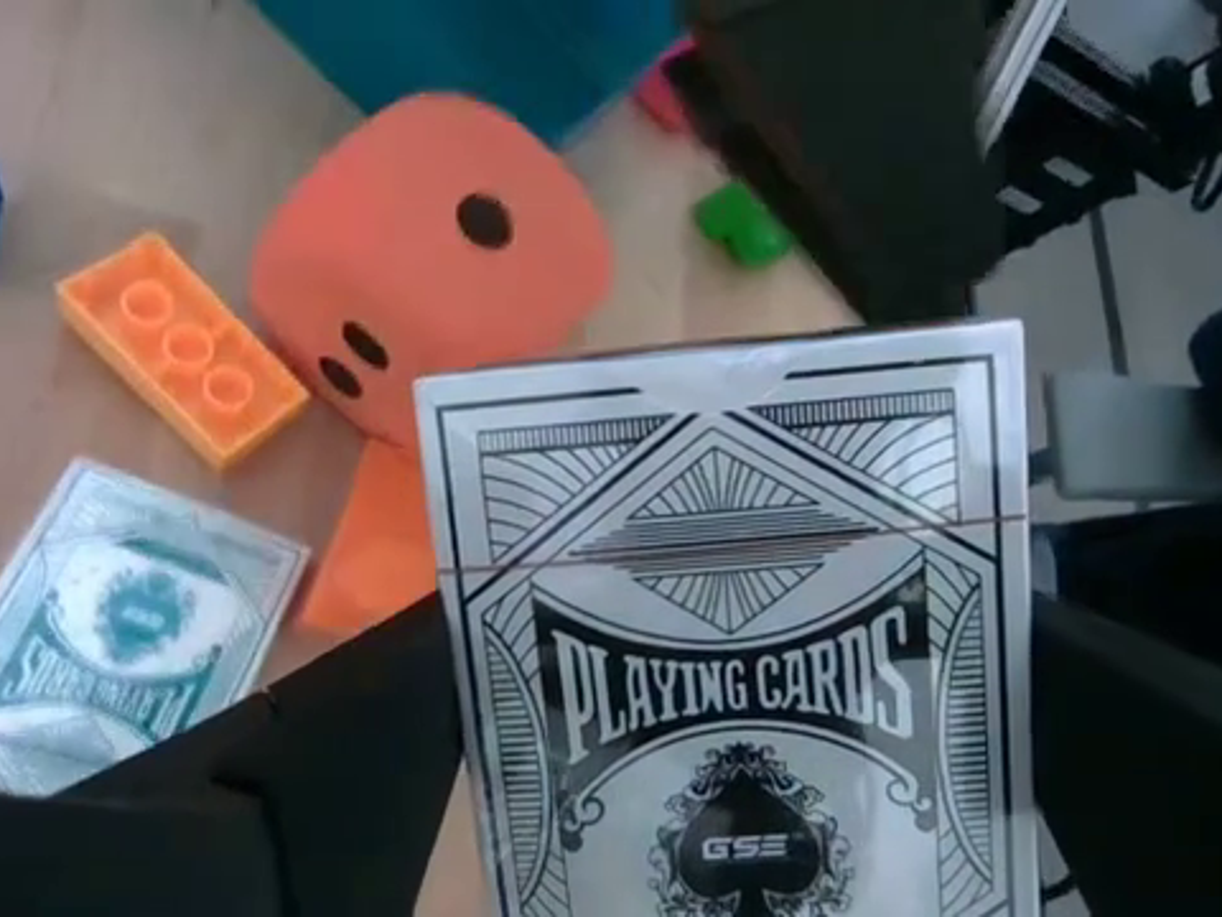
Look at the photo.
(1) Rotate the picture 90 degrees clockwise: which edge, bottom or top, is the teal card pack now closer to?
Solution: Top
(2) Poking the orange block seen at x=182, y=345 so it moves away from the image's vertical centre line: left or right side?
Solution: Right
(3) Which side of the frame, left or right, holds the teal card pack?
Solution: Left
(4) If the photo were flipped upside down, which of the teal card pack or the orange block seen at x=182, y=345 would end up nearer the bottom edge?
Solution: The orange block
